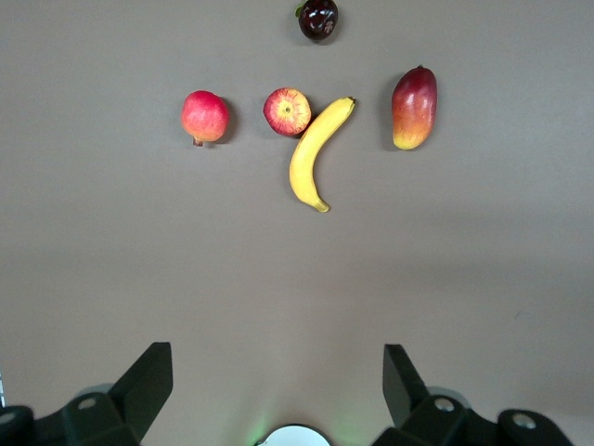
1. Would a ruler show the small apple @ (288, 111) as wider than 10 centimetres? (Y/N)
N
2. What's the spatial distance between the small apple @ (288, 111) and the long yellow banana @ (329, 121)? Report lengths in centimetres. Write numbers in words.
seven centimetres
